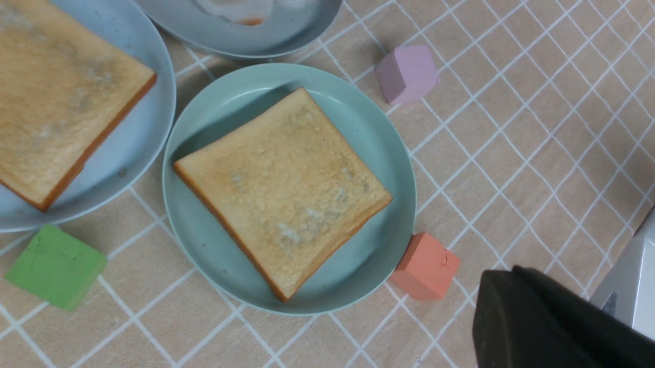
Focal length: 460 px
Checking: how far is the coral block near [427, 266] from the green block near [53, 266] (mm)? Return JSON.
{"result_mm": 237}
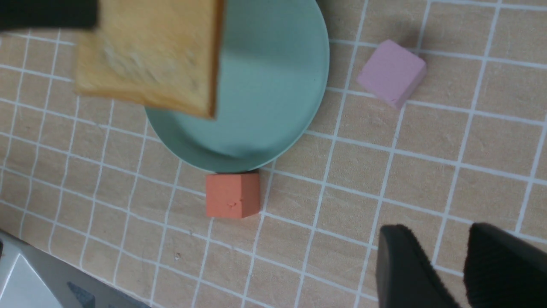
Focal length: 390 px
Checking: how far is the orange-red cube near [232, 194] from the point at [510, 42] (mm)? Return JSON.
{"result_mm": 236}
